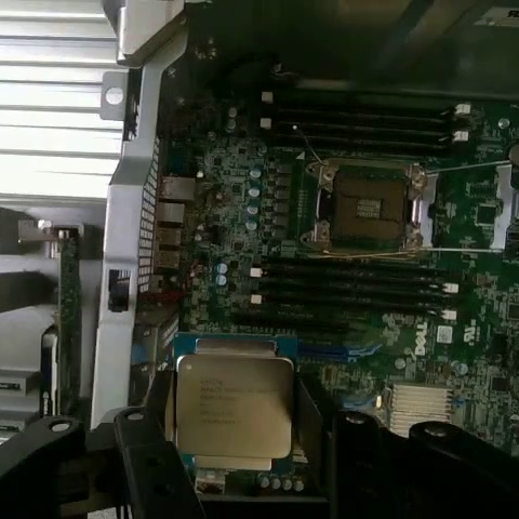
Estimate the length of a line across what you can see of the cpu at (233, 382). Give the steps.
Real size ~ 4.2 cm
Endpoints: (231, 468), (235, 336)
Size in pixels = sqrt((235 - 231)**2 + (468 - 336)**2) = 132 px
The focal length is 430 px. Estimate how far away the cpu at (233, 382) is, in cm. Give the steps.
Depth = focal length * real size / size in pixels = 430 * 4.2 / 132 = 13.7 cm
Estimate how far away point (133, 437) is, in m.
0.092
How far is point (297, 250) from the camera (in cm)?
34.4
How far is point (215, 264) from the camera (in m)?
0.348
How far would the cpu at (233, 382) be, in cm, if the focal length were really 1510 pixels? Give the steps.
Depth = focal length * real size / size in pixels = 1510 * 4.2 / 132 = 48.0 cm
